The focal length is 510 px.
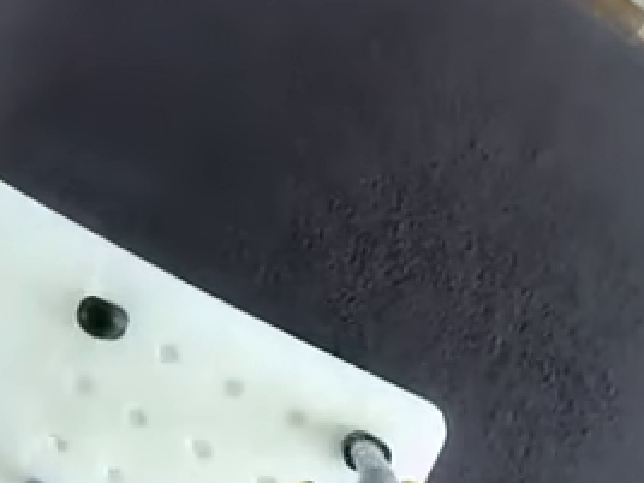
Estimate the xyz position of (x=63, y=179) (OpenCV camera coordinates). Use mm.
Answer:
(-86, -23, 154)

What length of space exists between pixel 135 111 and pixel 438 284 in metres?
0.113

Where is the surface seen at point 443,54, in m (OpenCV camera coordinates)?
(0.041, -0.067, 0.168)

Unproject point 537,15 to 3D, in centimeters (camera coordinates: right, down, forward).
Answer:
(8.2, -9.3, 17.6)

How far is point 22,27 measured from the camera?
0.557 ft

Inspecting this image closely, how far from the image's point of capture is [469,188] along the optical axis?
0.156 m

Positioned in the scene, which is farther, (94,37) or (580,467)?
(94,37)

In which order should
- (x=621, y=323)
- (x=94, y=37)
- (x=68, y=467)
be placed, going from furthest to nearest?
(x=94, y=37) > (x=621, y=323) > (x=68, y=467)

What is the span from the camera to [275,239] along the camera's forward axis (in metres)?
0.150

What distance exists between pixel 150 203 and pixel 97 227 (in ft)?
0.062

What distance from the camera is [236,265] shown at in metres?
0.148

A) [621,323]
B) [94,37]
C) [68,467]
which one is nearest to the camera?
[68,467]

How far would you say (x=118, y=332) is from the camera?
0.438ft

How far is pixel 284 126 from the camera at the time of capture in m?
0.159

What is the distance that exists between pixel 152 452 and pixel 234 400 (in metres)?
0.029

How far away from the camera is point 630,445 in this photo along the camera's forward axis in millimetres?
137

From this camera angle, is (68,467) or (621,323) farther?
(621,323)

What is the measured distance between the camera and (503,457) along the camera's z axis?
0.136 metres

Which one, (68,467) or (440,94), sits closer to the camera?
(68,467)

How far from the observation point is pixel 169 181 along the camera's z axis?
0.505 feet

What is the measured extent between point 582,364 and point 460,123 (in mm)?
88

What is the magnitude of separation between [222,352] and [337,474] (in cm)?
4.7
